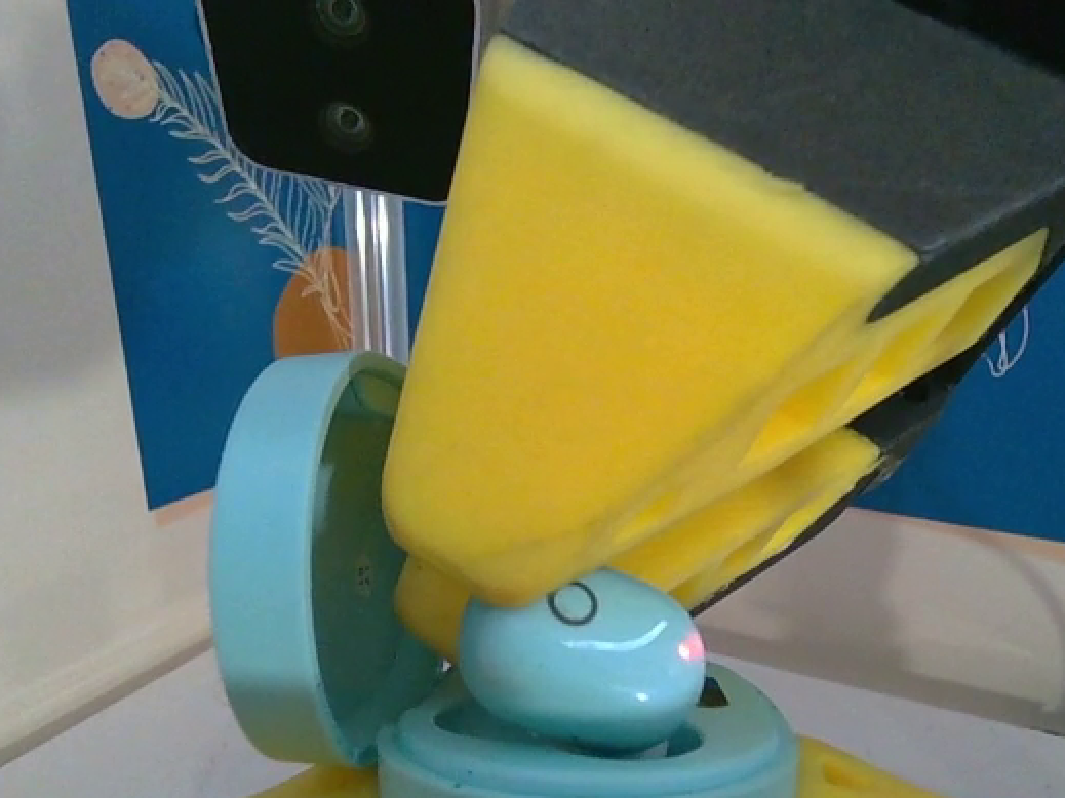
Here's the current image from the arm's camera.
Please work out how wide the light blue earbud seen at (600, 667) is.
Answer:
0.014m
How far away from the viewer does the light blue earbud seen at (600, 667) sit?
A: 0.147m
B: 0.063m
C: 0.041m
D: 0.096m
Answer:
B: 0.063m
Along its longest axis, how long is the light blue earbud seen at (600, 667)?
A: 0.041m
B: 0.170m
C: 0.083m
D: 0.020m
Answer:
D: 0.020m
